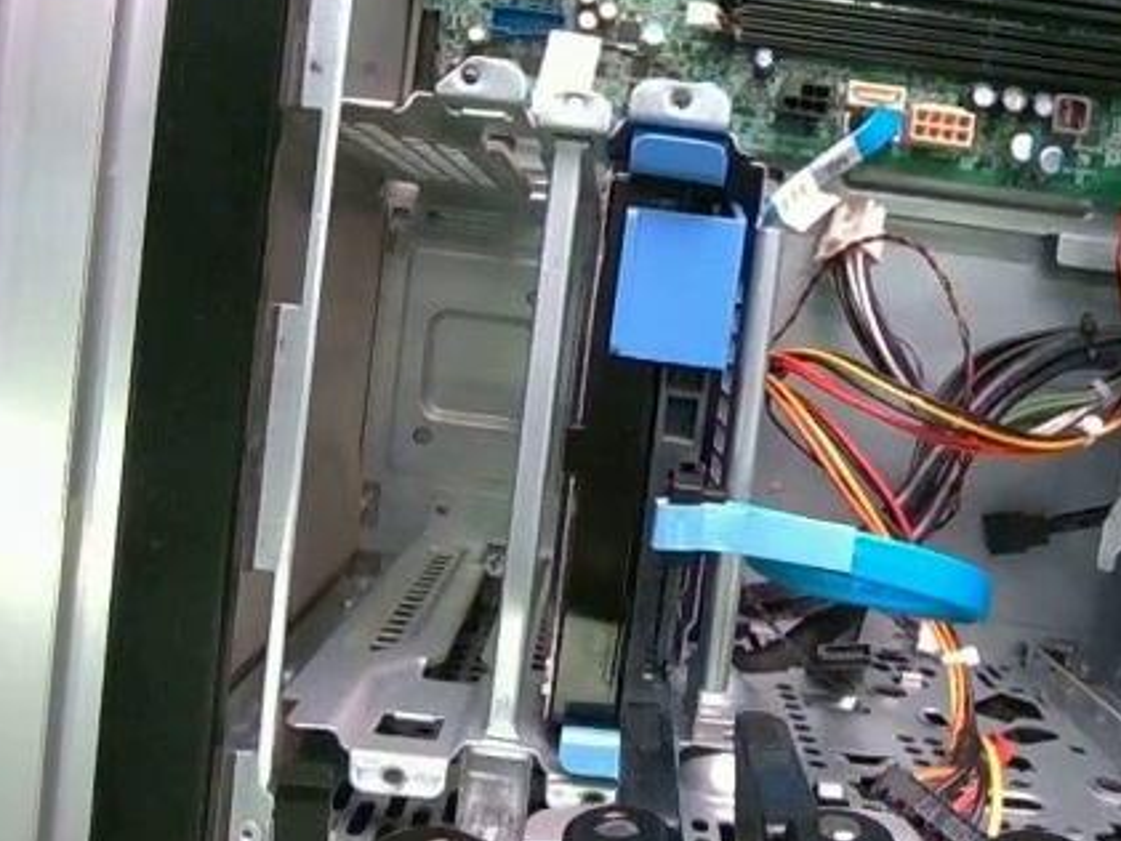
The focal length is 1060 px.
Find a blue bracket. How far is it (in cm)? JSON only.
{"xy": [824, 560], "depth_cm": 17.5}
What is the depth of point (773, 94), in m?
0.319
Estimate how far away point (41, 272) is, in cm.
33.9
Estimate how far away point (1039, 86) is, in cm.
32.0
